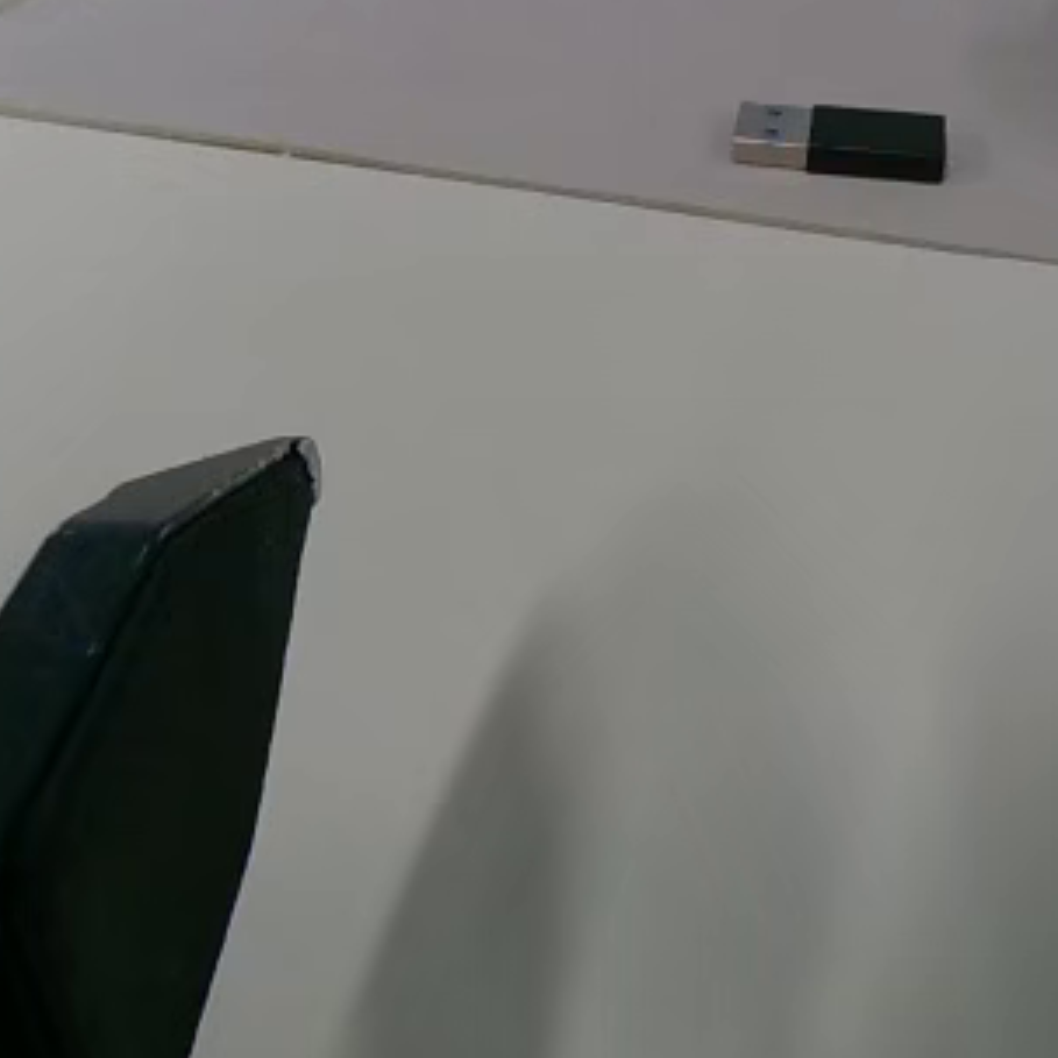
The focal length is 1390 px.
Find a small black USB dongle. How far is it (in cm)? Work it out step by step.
Location: (780, 134)
Edge pixels: (738, 131), (943, 150)
Size in pixels = √((943 − 738)² + (150 − 131)²) = 206 px
Actual size ≈ 3.2 cm
Distance = focal length × actual size ÷ size in pixels = 1390 × 3.2 ÷ 206 = 21.6 cm
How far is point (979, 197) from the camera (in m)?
0.207
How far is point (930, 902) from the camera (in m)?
0.124
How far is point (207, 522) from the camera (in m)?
0.080
